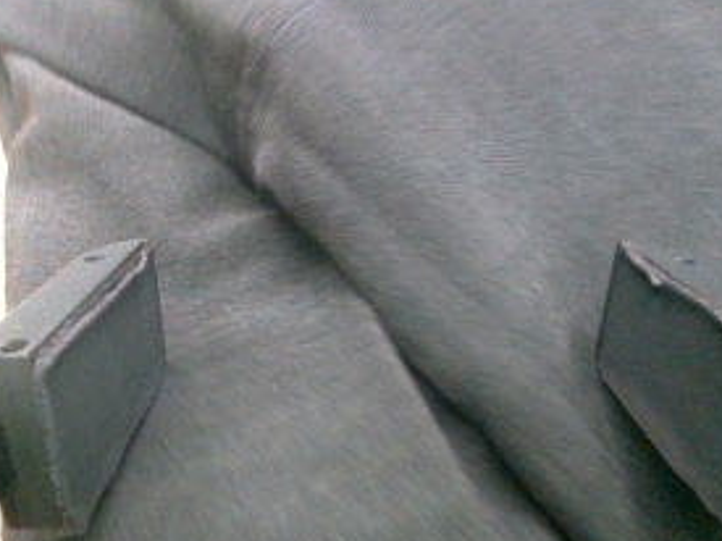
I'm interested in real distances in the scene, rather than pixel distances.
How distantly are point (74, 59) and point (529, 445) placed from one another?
0.168 m

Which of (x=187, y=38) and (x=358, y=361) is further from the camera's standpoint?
(x=187, y=38)

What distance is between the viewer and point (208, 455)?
10.4 centimetres

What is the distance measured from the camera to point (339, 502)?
0.099 metres

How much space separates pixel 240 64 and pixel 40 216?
0.069 meters

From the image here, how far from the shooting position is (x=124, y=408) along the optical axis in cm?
9.4

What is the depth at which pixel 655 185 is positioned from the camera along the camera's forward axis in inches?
6.21

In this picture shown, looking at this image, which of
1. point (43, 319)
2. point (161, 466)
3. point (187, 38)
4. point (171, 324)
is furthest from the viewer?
point (187, 38)

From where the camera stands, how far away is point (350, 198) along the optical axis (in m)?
0.140

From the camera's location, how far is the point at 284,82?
15.7 centimetres

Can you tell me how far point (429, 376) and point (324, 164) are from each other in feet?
0.197

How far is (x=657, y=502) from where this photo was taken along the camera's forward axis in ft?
0.318

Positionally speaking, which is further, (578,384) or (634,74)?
(634,74)

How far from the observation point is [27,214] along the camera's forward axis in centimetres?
14.1

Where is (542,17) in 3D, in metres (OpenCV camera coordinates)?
(0.056, -0.079, 0.180)

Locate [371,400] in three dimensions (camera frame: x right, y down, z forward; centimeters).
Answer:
(0.2, 2.6, 11.3)

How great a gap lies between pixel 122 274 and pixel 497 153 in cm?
10.6

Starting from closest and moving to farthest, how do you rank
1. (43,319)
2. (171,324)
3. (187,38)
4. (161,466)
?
(43,319)
(161,466)
(171,324)
(187,38)

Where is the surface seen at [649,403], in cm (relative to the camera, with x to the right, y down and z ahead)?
(4.7, 2.2, 9.4)

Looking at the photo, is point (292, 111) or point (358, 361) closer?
point (358, 361)

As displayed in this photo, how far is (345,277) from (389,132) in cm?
4.0

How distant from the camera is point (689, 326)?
0.085 metres

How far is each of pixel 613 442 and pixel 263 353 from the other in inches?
2.79
